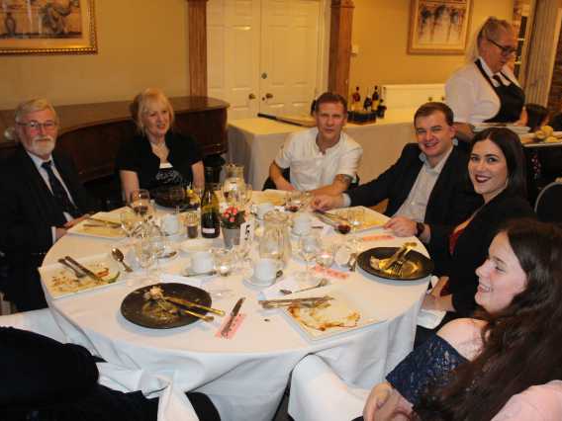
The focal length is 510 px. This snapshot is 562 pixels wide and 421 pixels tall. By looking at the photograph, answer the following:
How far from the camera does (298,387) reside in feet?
5.10

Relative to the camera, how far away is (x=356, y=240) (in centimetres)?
231

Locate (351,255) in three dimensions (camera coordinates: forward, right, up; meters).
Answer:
(2.12, 0.29, -0.19)

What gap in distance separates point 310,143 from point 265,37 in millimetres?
3528

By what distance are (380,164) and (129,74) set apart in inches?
110

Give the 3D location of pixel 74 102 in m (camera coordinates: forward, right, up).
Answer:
(5.08, -2.04, 1.07)

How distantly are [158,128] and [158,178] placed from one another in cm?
31

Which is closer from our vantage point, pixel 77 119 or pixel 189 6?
pixel 77 119

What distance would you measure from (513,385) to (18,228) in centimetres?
222

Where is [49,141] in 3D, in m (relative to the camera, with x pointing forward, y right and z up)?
(2.70, -1.21, 0.36)

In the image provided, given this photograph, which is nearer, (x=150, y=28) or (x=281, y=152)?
(x=281, y=152)

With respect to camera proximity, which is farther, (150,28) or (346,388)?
(150,28)

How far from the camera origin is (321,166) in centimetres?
346

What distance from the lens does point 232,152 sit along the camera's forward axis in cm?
507

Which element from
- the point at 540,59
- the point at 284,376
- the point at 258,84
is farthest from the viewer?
the point at 540,59

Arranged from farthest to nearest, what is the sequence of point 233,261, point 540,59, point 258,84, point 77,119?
point 540,59 > point 258,84 > point 77,119 > point 233,261

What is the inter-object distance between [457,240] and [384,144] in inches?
128

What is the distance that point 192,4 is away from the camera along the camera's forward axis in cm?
560

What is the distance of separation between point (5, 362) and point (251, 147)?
3.53 meters

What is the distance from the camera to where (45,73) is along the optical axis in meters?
4.85

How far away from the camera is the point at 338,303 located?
174cm

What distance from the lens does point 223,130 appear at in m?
4.80

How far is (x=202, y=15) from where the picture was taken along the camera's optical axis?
569 centimetres
